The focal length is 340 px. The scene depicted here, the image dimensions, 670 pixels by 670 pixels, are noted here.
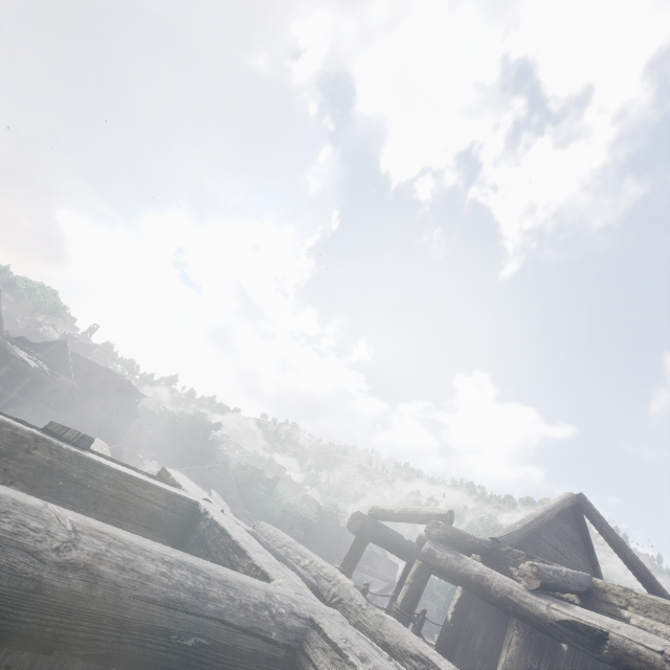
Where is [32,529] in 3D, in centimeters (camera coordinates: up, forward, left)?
(-75, 129, 116)

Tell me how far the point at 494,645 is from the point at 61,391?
42.4m

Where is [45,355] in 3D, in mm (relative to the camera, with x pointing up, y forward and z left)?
(-2260, 37094, 32051)

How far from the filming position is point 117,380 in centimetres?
4112

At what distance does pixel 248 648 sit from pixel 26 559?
3.62 feet

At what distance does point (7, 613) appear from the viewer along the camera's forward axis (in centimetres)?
119

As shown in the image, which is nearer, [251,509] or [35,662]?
[35,662]

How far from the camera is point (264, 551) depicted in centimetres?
312

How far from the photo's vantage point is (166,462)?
48.7m

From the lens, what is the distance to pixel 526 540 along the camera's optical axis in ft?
33.6

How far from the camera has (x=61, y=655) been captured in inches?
51.4

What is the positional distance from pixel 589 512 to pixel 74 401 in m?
48.3

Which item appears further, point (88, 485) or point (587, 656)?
point (587, 656)

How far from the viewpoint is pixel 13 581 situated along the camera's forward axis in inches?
46.9

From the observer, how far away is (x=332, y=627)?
6.37 feet

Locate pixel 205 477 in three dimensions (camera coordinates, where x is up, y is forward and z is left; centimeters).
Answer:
(-1690, 3962, 1529)

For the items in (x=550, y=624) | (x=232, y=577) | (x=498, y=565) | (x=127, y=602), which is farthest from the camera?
(x=498, y=565)

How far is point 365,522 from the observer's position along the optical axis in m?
9.25

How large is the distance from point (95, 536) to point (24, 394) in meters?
41.5

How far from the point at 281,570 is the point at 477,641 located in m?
8.06

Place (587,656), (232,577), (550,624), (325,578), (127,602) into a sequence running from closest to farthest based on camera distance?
(127,602)
(232,577)
(325,578)
(550,624)
(587,656)

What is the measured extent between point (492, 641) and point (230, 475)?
37438mm
